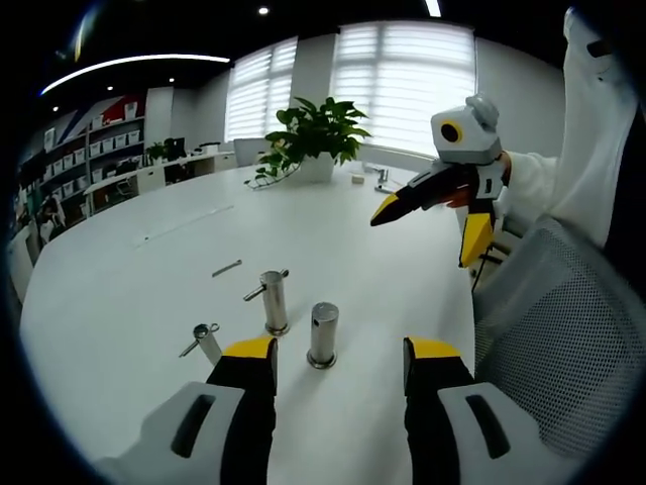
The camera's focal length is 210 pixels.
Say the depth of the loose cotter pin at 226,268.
28.0 centimeters

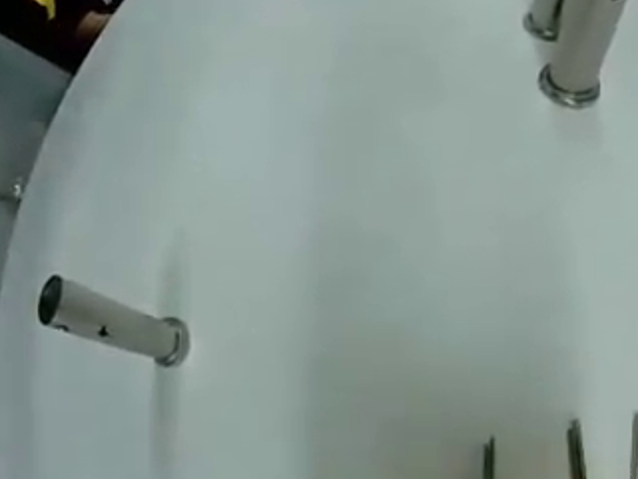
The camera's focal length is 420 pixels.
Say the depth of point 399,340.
12.8 centimeters

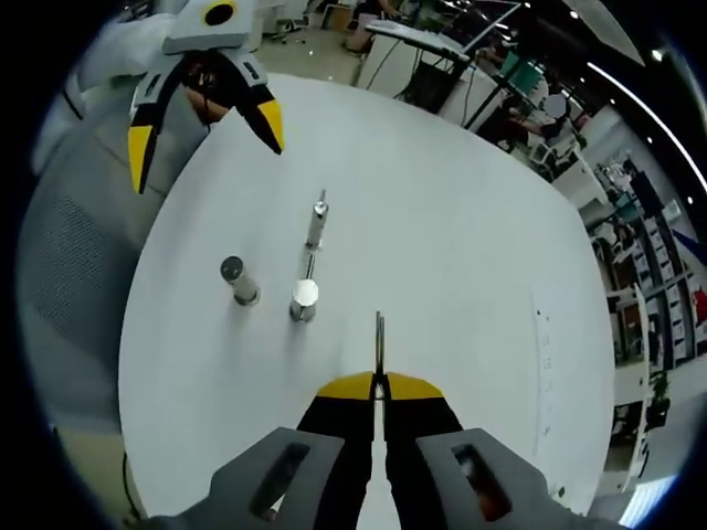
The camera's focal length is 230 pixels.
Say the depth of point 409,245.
28.7 centimeters

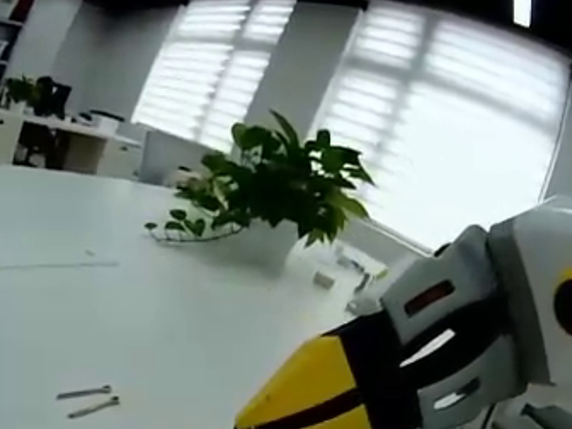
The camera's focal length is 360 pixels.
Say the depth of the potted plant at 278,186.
80.8 centimeters

